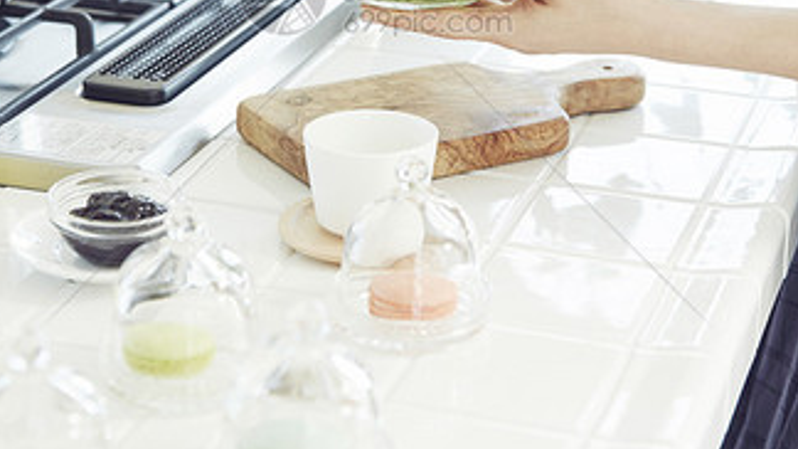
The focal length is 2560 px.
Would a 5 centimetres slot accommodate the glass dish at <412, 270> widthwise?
No.

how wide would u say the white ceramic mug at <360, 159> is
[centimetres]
8.6 centimetres.

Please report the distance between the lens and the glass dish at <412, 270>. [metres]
1.603 metres.

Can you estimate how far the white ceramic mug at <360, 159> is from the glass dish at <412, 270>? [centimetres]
10.0 centimetres.

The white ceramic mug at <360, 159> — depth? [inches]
65.8 inches.

